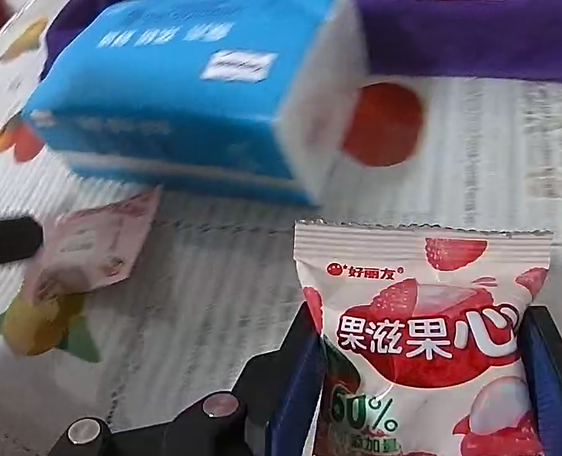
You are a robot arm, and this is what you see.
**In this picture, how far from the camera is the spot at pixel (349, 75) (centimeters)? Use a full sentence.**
The camera is separated from the spot at pixel (349, 75) by 20.3 cm.

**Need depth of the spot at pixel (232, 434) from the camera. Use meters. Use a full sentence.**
The spot at pixel (232, 434) appears at a camera distance of 0.079 m.

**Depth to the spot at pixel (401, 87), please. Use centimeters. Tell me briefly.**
The spot at pixel (401, 87) sits 21.8 cm from the camera.

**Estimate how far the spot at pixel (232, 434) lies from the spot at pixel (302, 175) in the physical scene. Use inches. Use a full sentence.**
The segment joining the spot at pixel (302, 175) and the spot at pixel (232, 434) has a length of 4.4 in.

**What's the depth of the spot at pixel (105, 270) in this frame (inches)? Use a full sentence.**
The camera sees the spot at pixel (105, 270) at a depth of 7.7 in.

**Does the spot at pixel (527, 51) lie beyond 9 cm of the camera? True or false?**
true

